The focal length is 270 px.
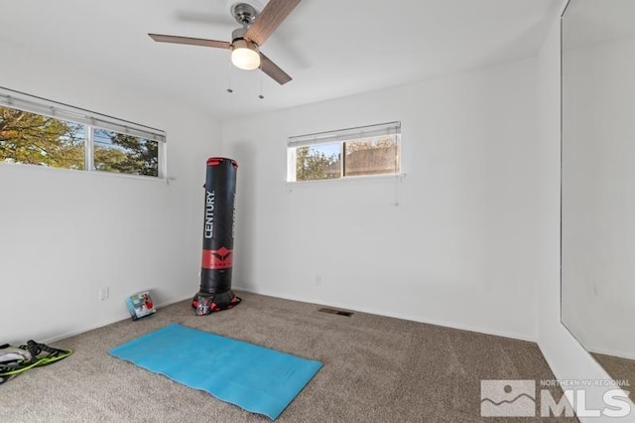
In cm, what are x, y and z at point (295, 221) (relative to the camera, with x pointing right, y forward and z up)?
(-30, 365, -14)

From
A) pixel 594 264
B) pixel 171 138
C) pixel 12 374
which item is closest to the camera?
pixel 594 264

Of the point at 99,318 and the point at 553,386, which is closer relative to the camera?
the point at 553,386

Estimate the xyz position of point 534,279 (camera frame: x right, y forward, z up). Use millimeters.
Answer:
(1947, 2463, -611)

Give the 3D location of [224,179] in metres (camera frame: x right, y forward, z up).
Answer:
(-1.12, 3.31, 0.39)

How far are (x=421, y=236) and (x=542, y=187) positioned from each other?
3.63 feet

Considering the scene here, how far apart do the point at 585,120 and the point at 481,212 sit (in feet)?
3.88

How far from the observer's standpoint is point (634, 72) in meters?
1.32

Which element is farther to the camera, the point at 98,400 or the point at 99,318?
the point at 99,318

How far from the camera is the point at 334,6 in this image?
186cm

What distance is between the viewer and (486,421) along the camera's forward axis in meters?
1.50

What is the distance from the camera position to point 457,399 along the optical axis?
168cm

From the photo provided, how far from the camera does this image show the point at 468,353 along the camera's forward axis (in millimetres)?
2225

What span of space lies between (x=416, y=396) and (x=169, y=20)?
10.1 ft

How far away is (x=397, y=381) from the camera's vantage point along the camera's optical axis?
186 cm

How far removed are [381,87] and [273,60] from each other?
1.26 metres

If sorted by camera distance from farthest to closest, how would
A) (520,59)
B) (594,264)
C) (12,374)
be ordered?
1. (520,59)
2. (12,374)
3. (594,264)

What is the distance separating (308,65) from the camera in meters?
2.61

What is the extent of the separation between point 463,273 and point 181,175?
352 cm

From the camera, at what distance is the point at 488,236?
262cm

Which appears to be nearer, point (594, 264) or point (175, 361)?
point (594, 264)

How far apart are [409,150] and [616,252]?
1874 mm

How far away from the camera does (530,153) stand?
8.11 ft
